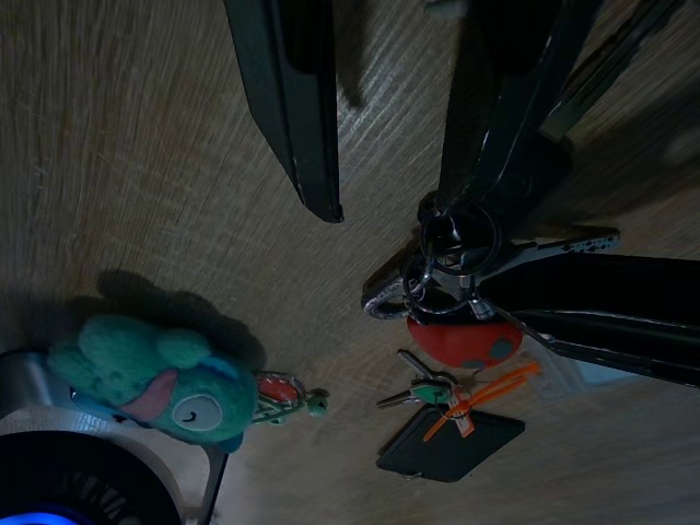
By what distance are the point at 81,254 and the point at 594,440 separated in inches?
11.81

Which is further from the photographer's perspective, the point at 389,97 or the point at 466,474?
the point at 466,474

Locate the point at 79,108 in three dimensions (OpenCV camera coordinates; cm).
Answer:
(-8.1, -4.7, 13.0)

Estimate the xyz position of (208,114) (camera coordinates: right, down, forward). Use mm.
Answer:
(-42, -45, 129)

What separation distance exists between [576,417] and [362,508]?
0.844 ft

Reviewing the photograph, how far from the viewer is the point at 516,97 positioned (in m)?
0.07

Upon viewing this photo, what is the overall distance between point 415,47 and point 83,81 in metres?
0.09

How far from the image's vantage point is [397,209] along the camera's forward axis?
0.15m

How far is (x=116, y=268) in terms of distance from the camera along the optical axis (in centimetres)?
18.0

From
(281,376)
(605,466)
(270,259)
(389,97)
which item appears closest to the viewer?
(389,97)

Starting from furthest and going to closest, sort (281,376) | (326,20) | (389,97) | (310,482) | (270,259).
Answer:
(310,482), (281,376), (270,259), (389,97), (326,20)

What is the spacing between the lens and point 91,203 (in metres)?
0.16

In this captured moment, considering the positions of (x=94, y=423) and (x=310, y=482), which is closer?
(x=94, y=423)

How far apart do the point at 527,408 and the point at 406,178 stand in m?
0.17

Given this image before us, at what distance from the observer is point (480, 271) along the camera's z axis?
0.14 metres

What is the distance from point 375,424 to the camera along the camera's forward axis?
0.28m

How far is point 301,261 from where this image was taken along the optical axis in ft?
0.56

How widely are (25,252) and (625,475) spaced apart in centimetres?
38.7

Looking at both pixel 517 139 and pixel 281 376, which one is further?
pixel 281 376

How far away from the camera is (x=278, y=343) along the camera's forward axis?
0.21 metres

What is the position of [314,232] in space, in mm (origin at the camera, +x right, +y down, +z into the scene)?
(-13, -13, 160)

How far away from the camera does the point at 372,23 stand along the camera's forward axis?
10.8cm
